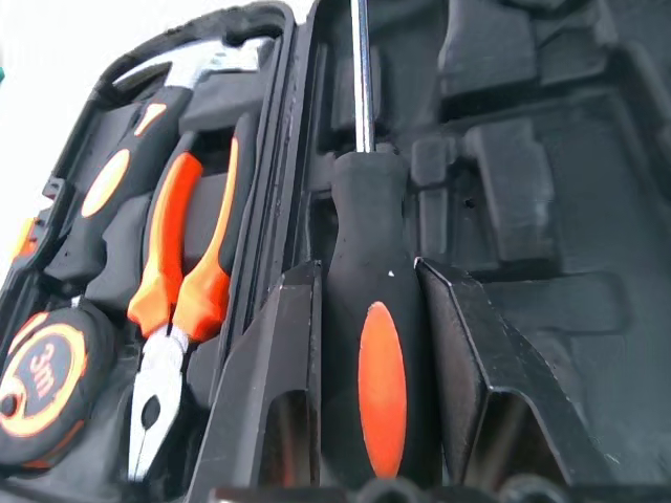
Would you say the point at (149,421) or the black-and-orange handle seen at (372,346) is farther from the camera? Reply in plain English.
Depth comparison of the point at (149,421) and the black-and-orange handle seen at (372,346): the farther is the point at (149,421).

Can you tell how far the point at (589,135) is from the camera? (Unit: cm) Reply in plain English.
The depth of the point at (589,135) is 13.9 cm.

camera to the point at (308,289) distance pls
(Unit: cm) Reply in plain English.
Relative to the camera, the point at (308,289) sits at a depth of 8.0 cm.

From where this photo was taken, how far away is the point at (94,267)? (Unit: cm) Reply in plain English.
From where the picture was taken, the point at (94,267) is about 17.7 cm away.

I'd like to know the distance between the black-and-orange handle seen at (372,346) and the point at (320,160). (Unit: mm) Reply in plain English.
A string stretched from the black-and-orange handle seen at (372,346) to the point at (320,160) would measure 99 mm.

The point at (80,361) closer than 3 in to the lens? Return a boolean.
false

